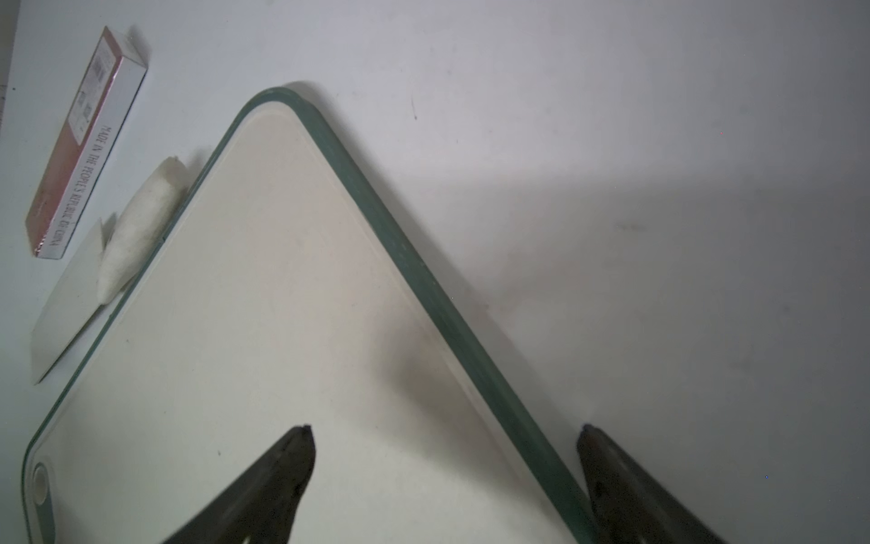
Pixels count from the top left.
**Question:** Is the slim red-and-white box located at x=79, y=140 right of the gripper or left of it?
**Answer:** left

**Question:** Is the board located at x=282, y=330 right of the gripper or left of it?
**Answer:** left

**Question:** What advance is still needed to bring the fingertips level with the board located at x=282, y=330?
**Answer:** around 5.8cm

**Question:** distance from camera to the slim red-and-white box located at x=79, y=140?
**Answer:** around 24.9cm

